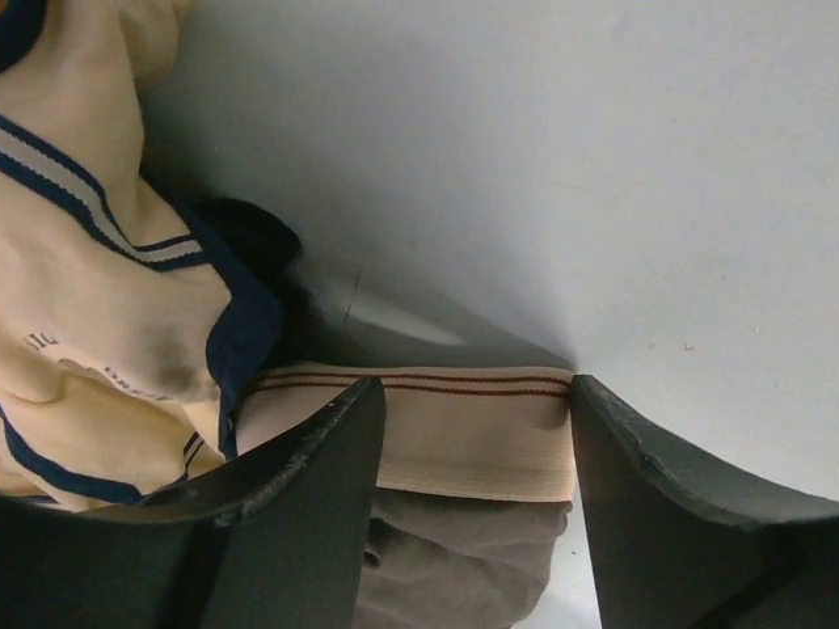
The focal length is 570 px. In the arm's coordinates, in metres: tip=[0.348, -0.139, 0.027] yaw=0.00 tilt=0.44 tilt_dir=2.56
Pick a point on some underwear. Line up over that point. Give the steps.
Underwear: pixel (472, 434)
Going straight down, the gripper lands at: (477, 382)
Error right in the image ≈ 0.002 m
Error up in the image ≈ -0.009 m
Image right, in the arm's axes = (cos(yaw), sin(yaw)) = (cos(0.00), sin(0.00)) = (1.000, 0.000)
Image up, in the arm's axes = (-sin(yaw), cos(yaw)) = (0.000, 1.000)
Move = error right × image right + error up × image up = 0.002 × (1.000, 0.000) + (-0.009) × (0.000, 1.000) = (0.002, -0.009) m
Target = tip + move = (0.348, -0.139) + (0.002, -0.009) = (0.350, -0.148) m
Distance to move = √(0.002² + (-0.009)²) = 0.009 m
Lined up before the move (within 0.02 m)? 0.009 < 0.02, so yes
